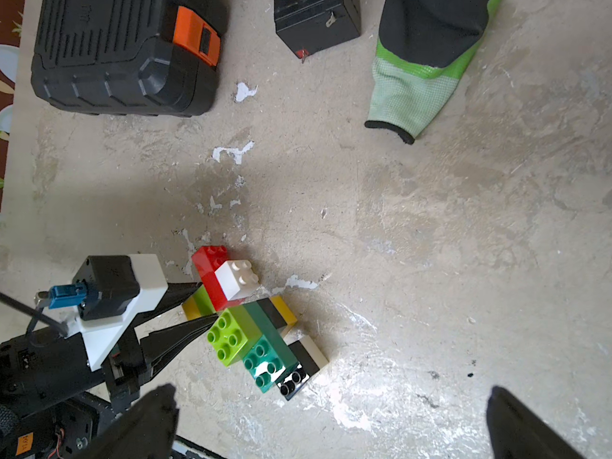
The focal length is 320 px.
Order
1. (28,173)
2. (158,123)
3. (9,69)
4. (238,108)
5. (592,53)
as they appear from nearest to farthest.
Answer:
(592,53), (238,108), (158,123), (28,173), (9,69)

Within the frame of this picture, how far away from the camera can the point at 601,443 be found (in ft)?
0.679

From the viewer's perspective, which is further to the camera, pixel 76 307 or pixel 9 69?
pixel 9 69

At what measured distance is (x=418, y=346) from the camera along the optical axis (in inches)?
10.51

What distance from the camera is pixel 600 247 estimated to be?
8.34 inches

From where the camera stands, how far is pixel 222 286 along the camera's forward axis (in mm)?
329

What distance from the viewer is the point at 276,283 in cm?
33.7

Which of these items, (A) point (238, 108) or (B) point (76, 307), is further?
(A) point (238, 108)

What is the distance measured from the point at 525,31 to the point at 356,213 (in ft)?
0.623

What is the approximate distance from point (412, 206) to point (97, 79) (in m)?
0.366

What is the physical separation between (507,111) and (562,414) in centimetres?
21.1

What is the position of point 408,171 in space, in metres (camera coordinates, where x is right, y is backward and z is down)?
(0.091, -0.278, -0.048)

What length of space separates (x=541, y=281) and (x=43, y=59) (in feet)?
1.966

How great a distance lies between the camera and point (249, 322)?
271 millimetres

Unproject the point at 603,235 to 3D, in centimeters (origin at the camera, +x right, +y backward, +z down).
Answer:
(20.7, -21.1, 0.4)

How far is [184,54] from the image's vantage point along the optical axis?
1.109 ft

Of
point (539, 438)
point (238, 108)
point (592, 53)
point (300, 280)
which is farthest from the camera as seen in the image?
point (238, 108)

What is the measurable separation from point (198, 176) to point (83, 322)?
212 mm

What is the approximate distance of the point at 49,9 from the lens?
0.434m

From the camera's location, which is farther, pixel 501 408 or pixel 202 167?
pixel 202 167

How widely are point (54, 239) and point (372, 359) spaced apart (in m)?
0.539

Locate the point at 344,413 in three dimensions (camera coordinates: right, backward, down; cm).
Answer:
(3.6, -29.5, 15.6)

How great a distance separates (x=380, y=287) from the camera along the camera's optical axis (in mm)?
284
